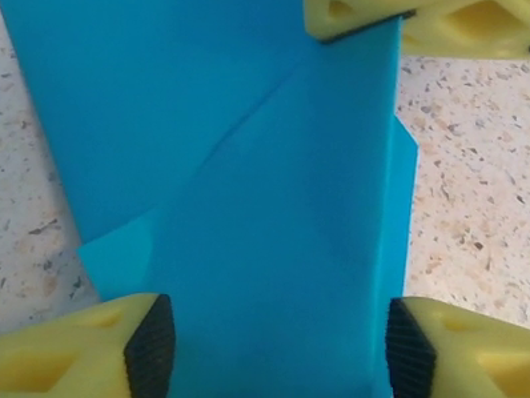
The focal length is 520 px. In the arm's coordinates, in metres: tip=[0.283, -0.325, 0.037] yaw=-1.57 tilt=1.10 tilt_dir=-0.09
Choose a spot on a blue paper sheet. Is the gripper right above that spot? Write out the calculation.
Blue paper sheet: pixel (147, 24)
Spot straight below the gripper: (260, 354)
Gap right in the picture ≈ -0.035 m
Gap up in the picture ≈ 0.072 m
Picture right, in the arm's axes = (cos(yaw), sin(yaw)) = (cos(-1.57), sin(-1.57)) = (0.001, -1.000)
Picture up, in the arm's axes = (-sin(yaw), cos(yaw)) = (1.000, 0.001)
Move = gap right × picture right + gap up × picture up = -0.035 × (0.001, -1.000) + 0.072 × (1.000, 0.001) = (0.072, 0.035) m
Goal = tip + move = (0.283, -0.325) + (0.072, 0.035) = (0.355, -0.290) m
Length of the move = √(0.072² + 0.035²) = 0.080 m
Lined up (within 0.02 m)? 0.080 ≥ 0.02, so no
